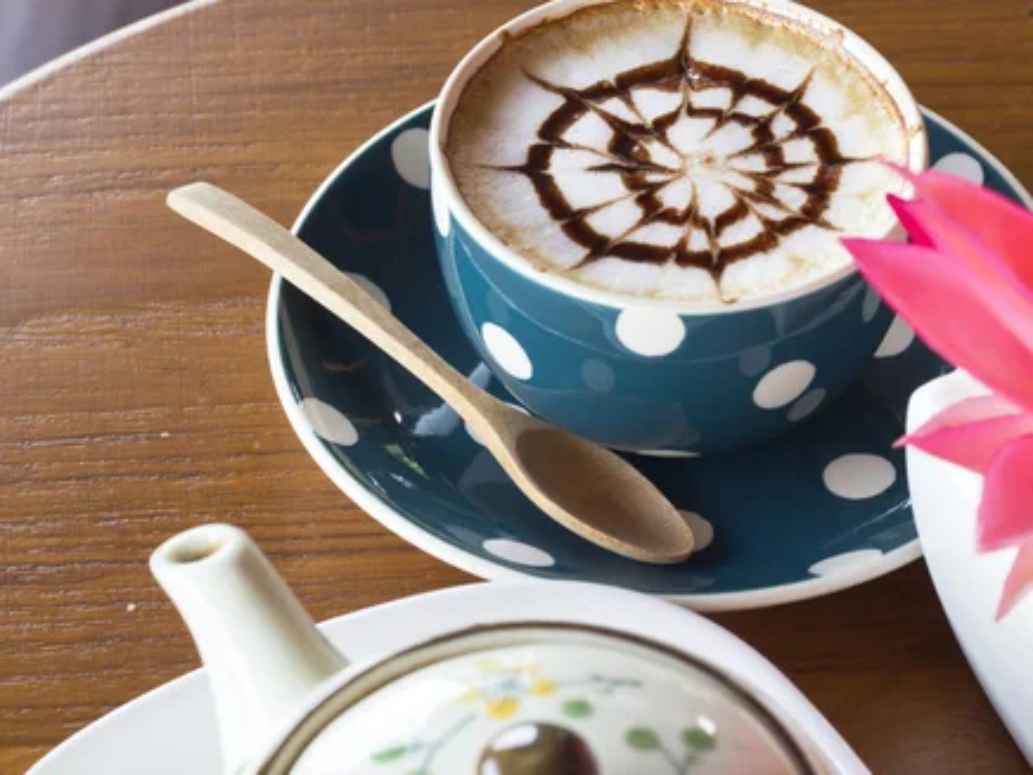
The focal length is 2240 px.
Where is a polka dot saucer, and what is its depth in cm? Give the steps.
Location: (482, 513)
Edges: (268, 328), (908, 520)
Apparent size = sqrt((908 - 268)**2 + (520 - 328)**2) = 668 px
Actual size ~ 13.8 cm
Distance from the camera = focal length * actual size / apparent size = 2240 * 13.8 / 668 = 46.3 cm
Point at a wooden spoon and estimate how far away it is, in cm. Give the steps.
Location: (496, 425)
Edges: (183, 188), (681, 558)
Apparent size = sqrt((681 - 183)**2 + (558 - 188)**2) = 620 px
Actual size ~ 12.6 cm
Distance from the camera = focal length * actual size / apparent size = 2240 * 12.6 / 620 = 45.5 cm
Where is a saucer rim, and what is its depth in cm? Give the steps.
Location: (498, 569)
Edges: (278, 399), (910, 513)
Apparent size = sqrt((910 - 278)**2 + (513 - 399)**2) = 642 px
Actual size ~ 12.3 cm
Distance from the camera = focal length * actual size / apparent size = 2240 * 12.3 / 642 = 42.9 cm
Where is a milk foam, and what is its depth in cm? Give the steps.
Location: (678, 150)
Edges: (446, 141), (906, 155)
Apparent size = sqrt((906 - 446)**2 + (155 - 141)**2) = 460 px
Actual size ~ 9.7 cm
Distance from the camera = focal length * actual size / apparent size = 2240 * 9.7 / 460 = 47.2 cm
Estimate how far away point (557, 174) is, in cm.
47.0
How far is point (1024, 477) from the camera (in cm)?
34.3
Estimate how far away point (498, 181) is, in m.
0.468
